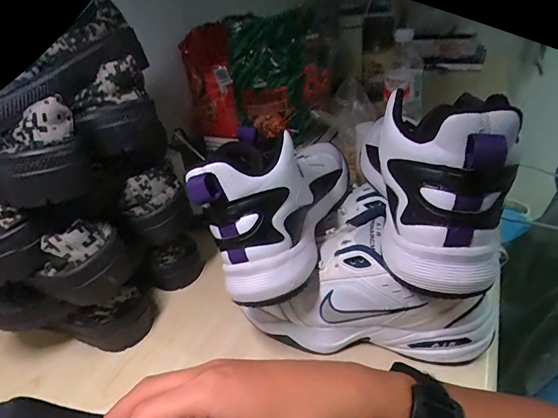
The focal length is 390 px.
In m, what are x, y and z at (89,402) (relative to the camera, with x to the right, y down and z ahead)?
(-0.182, 0.186, 0.376)

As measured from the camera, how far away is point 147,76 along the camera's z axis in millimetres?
784

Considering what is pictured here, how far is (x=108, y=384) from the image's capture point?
0.395 metres

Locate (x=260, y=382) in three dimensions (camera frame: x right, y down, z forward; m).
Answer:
(-0.011, 0.106, 0.239)

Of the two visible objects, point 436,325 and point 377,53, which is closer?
point 436,325

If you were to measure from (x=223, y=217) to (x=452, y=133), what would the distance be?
0.189 m

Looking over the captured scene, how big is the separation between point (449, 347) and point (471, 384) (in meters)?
0.044

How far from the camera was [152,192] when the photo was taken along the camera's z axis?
42.2 centimetres

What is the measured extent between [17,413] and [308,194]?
0.296 meters

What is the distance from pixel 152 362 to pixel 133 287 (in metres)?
0.083

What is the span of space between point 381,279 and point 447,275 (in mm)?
74

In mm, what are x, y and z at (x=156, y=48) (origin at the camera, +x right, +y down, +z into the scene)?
(-237, -309, 755)

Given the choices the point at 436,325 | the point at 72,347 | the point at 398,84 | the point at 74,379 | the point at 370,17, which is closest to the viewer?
the point at 436,325

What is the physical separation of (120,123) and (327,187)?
0.762 feet

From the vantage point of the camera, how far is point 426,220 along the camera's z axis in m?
0.275

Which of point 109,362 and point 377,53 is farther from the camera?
point 377,53

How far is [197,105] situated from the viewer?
769 millimetres

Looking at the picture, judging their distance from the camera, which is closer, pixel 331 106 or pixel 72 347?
pixel 72 347

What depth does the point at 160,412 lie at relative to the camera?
0.746 feet

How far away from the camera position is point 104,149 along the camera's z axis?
0.383m

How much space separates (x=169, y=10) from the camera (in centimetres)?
71.0

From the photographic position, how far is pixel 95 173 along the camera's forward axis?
15.27 inches

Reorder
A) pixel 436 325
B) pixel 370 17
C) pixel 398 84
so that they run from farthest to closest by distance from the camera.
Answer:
pixel 370 17 → pixel 398 84 → pixel 436 325
